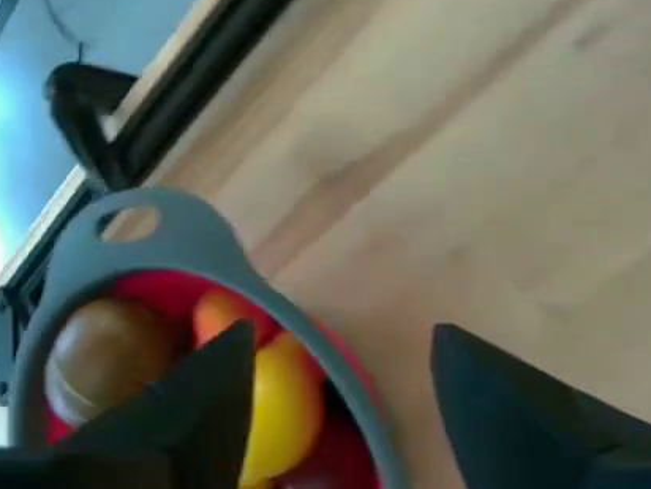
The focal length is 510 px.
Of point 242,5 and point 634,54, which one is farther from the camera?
point 242,5

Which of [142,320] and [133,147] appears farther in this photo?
[133,147]

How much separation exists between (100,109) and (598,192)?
25.1 cm

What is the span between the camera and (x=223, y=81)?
0.267m

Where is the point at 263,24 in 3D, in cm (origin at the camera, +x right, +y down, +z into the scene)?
(-3.1, -10.8, 25.5)

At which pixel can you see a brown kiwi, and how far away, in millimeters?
(105, 356), 203 millimeters

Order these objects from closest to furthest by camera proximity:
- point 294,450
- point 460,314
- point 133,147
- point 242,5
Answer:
point 294,450 < point 460,314 < point 242,5 < point 133,147

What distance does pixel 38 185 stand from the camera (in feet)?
5.535

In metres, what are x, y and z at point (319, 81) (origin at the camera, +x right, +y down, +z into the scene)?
(-0.003, -0.077, 0.247)

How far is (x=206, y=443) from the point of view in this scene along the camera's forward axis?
0.225 feet

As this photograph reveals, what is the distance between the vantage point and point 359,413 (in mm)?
162

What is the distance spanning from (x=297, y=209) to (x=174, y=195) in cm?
8.2

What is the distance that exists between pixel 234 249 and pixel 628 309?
0.152 m

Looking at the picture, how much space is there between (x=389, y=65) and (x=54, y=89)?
0.177m

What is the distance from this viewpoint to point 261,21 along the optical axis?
25.4 centimetres

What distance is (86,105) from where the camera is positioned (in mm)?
278

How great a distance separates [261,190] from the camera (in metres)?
0.263

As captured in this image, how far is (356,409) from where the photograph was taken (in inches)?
6.38
